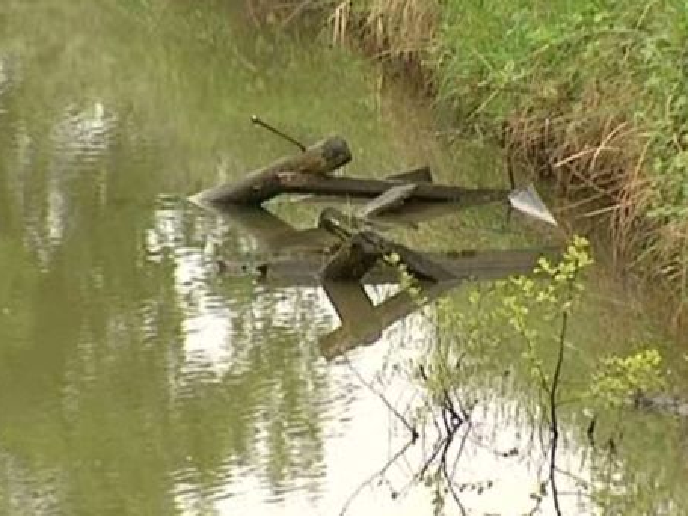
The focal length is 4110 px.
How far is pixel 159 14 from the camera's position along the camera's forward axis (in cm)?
3512

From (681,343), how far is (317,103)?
11.0 metres

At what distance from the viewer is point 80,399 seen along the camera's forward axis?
1463 cm

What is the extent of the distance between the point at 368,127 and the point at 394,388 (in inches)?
382

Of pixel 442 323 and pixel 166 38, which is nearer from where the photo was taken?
pixel 442 323

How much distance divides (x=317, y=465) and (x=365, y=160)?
8.94m

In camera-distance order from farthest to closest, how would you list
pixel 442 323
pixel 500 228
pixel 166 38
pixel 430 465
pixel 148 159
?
1. pixel 166 38
2. pixel 148 159
3. pixel 500 228
4. pixel 442 323
5. pixel 430 465

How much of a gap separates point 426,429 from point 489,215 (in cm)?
615

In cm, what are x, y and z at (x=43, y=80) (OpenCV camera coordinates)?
(-210, -123, 2861)

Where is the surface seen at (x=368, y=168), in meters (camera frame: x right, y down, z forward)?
(0.13, -0.47, 21.61)

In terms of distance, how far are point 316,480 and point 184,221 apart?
272 inches

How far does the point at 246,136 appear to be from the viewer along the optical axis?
23702mm

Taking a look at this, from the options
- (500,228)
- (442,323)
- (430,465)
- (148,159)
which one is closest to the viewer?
(430,465)

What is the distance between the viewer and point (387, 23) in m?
26.1

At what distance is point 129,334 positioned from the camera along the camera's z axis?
16237mm

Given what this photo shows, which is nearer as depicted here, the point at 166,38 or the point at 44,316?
the point at 44,316

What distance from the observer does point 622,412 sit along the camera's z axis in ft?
44.6

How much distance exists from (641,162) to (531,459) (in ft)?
12.2

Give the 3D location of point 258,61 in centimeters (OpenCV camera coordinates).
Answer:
(-62, -144, 3010)

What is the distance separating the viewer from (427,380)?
1379cm

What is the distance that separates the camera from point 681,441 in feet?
43.4

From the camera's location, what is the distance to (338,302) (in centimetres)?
1675

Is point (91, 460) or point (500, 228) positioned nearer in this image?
point (91, 460)
